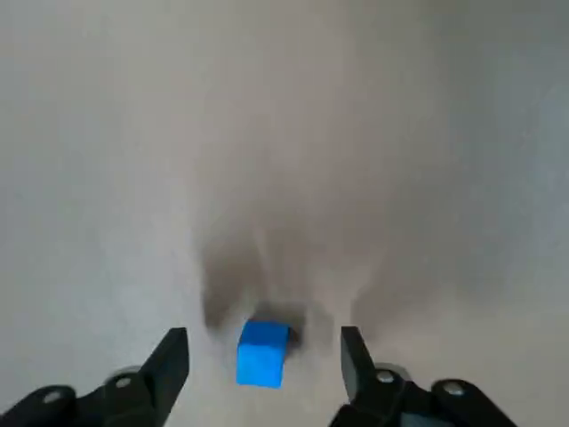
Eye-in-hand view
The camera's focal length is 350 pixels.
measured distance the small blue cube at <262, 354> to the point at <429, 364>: 7.9 centimetres.
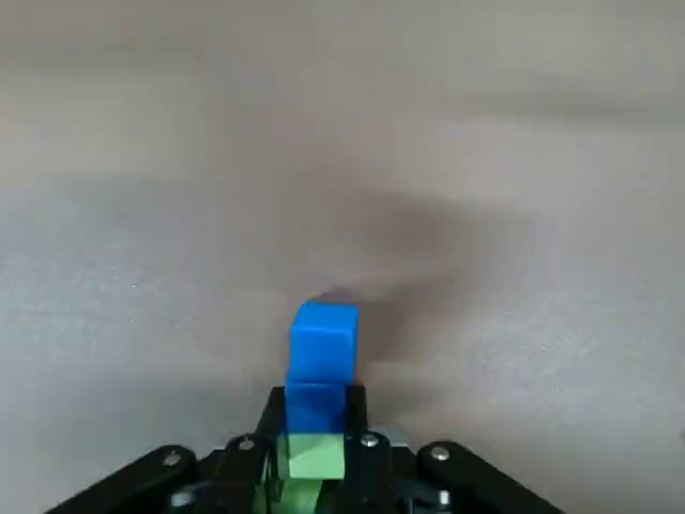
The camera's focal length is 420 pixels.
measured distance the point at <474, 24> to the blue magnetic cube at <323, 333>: 9.9 centimetres.
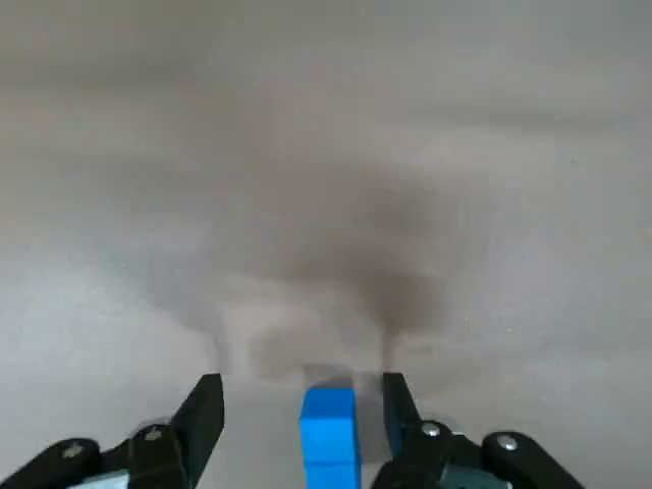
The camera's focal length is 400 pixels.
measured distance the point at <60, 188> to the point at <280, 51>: 10.2 centimetres.
